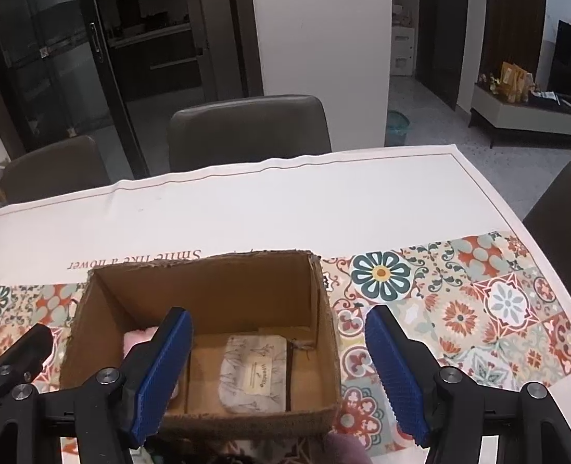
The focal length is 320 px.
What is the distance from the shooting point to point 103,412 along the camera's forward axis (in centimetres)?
6.1

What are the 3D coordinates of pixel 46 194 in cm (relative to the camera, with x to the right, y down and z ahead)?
(-65.9, -10.1, 70.2)

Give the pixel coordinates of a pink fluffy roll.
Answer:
(136, 339)

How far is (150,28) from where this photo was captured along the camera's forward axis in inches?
110.28

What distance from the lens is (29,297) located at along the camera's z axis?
46.0 cm

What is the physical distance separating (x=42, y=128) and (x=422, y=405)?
2146 mm

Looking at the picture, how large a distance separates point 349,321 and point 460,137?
7.769 ft

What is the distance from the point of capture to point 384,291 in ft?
1.442

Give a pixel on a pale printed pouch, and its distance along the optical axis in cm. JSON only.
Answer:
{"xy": [255, 373], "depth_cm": 33.7}

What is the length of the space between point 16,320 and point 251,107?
673 millimetres

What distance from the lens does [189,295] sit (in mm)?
335

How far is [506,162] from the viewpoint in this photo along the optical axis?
76.36 inches

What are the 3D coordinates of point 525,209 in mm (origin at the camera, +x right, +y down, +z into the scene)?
(1490, -135, 1583)

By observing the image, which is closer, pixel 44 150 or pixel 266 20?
pixel 44 150

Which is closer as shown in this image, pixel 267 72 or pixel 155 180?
pixel 155 180

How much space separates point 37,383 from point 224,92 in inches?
61.51

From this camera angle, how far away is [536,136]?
6.597 ft

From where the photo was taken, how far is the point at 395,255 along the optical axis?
1.586ft

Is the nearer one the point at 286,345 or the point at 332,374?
the point at 332,374

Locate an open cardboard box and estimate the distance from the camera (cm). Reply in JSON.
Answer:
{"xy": [221, 279], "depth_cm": 31.8}
